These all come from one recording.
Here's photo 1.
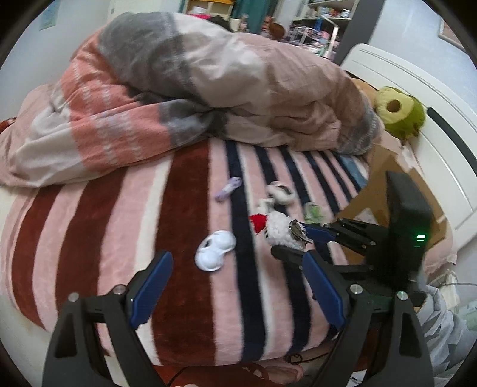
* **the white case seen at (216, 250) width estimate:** 0.034 m
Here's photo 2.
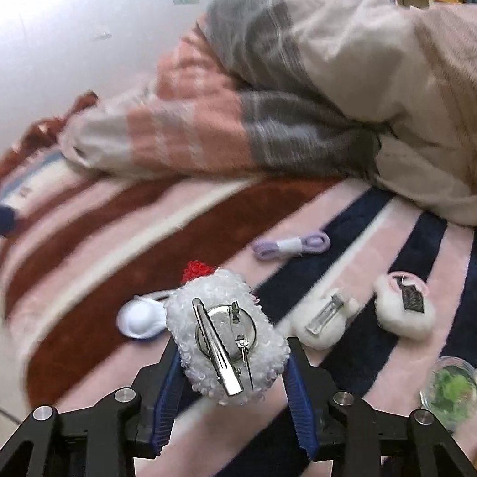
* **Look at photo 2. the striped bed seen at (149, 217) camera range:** 0.286 m
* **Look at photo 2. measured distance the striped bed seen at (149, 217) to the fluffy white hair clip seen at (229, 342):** 0.220 m
